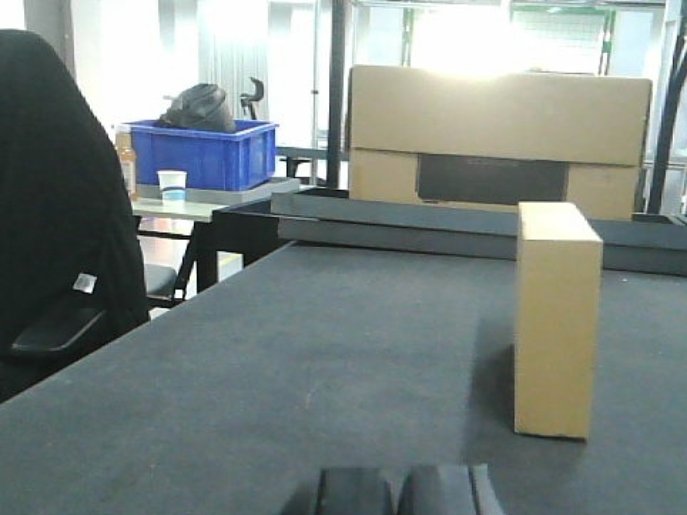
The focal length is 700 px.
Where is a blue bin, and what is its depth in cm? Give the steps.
Pixel: (235, 160)
Endpoints: (202, 131), (202, 187)
Apparent size = 187 - 131 = 56 px
True size ≈ 14.3 cm
Distance from the camera = focal length · true size / apparent size = 700 · 14.3 / 56 = 178.8 cm
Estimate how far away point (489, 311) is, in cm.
85.9
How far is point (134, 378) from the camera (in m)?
0.60
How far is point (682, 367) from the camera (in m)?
0.71
